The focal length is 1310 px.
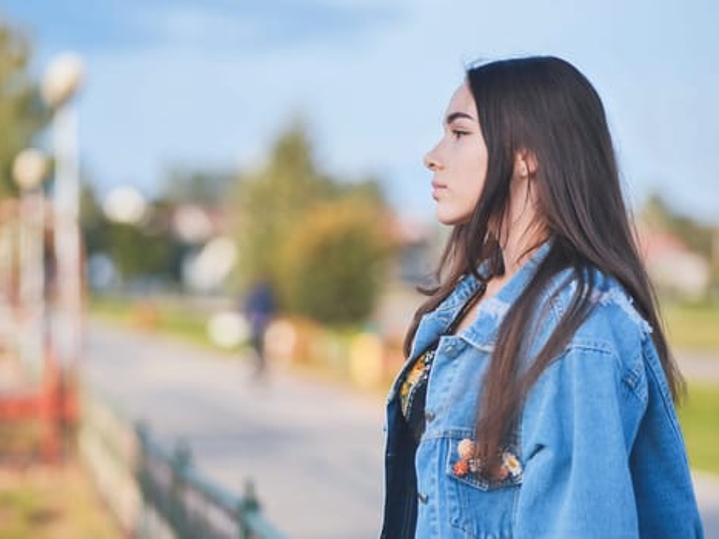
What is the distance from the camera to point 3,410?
1192 centimetres

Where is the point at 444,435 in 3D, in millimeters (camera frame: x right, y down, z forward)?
(130, 253, 2014)

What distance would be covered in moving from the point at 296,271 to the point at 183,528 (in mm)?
23615

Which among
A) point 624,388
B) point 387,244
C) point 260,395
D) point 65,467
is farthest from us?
point 387,244

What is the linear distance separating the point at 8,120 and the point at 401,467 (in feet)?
90.8

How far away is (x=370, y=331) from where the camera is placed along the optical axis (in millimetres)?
21099

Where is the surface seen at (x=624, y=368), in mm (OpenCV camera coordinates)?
(383, 144, 1906)

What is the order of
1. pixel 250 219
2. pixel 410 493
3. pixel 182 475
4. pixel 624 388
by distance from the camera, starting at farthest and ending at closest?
pixel 250 219 > pixel 182 475 > pixel 410 493 > pixel 624 388

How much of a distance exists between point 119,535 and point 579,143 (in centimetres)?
727

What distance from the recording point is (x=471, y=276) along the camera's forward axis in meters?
2.36

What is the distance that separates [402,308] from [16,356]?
151 feet

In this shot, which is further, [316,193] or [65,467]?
[316,193]

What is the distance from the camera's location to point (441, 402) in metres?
2.04

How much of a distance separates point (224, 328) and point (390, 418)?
32.6m

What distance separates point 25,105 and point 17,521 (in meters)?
20.4

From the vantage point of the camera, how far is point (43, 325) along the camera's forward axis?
1350cm

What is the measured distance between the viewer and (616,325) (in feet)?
6.36

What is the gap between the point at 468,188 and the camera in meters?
2.16

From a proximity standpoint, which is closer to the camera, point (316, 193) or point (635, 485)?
point (635, 485)

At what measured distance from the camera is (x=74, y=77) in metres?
12.3

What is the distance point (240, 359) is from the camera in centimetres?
2863

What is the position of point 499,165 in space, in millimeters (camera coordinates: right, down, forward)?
(224, -166, 2105)
